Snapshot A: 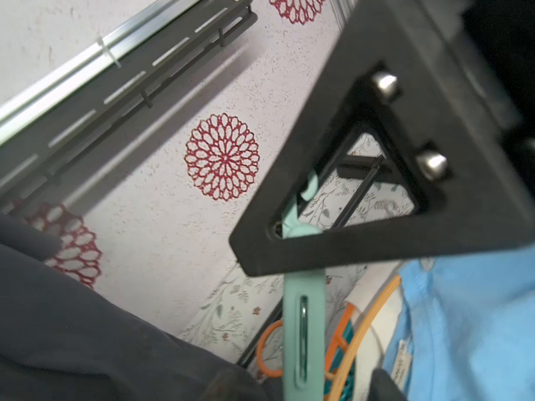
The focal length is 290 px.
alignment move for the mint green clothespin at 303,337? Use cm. 0.2 centimeters to the left, 2.2 centimeters up
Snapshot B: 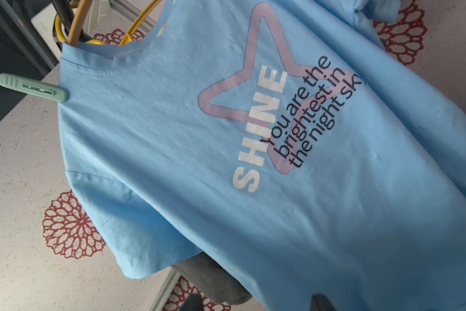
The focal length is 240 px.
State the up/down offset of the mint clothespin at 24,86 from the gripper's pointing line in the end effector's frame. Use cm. 4.8 centimeters up
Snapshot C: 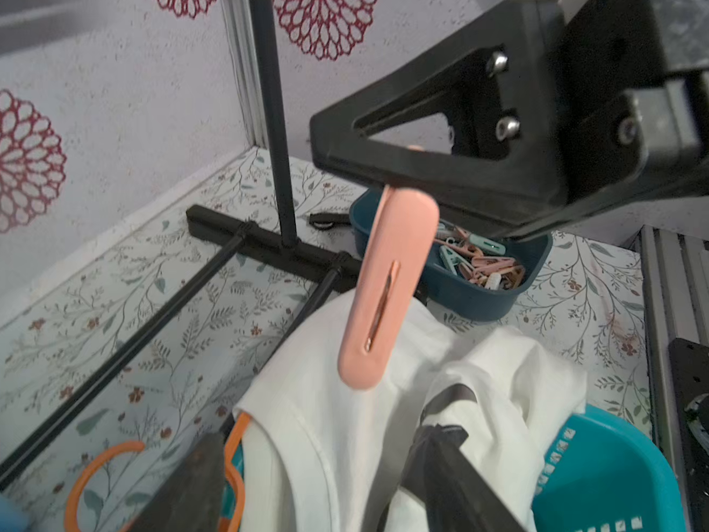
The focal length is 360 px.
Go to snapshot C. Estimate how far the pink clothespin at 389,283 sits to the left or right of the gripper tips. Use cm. 1.7 centimeters to the right
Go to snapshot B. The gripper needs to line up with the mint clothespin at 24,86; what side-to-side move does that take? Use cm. 24.6 centimeters to the left
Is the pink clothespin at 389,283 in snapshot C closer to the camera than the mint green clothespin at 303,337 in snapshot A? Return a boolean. false
